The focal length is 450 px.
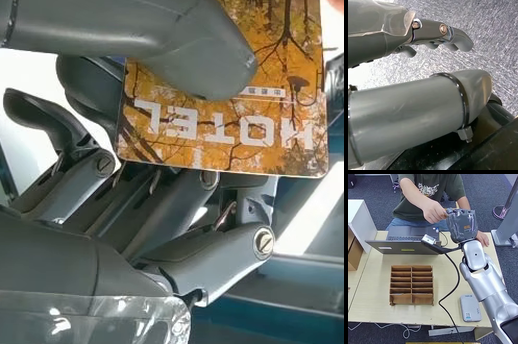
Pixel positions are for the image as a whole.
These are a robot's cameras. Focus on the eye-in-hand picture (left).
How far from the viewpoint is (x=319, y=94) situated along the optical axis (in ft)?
0.402

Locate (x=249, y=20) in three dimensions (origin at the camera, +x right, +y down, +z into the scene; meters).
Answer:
(0.022, -0.044, 0.125)

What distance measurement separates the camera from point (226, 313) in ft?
7.525

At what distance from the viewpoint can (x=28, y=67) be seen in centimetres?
294.6

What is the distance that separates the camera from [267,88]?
122 mm

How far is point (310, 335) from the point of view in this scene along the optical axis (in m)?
2.106

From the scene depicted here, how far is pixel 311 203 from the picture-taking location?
9.345ft

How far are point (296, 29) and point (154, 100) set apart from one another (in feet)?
0.153

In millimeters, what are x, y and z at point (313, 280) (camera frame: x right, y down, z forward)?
(753, 578, 2332)

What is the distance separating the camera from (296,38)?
0.124 meters

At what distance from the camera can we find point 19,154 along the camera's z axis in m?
3.179

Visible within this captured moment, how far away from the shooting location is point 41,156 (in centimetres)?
309.6

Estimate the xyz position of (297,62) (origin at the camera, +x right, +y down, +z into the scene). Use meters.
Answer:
(0.036, -0.032, 0.123)

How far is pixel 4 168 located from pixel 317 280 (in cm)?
229.3
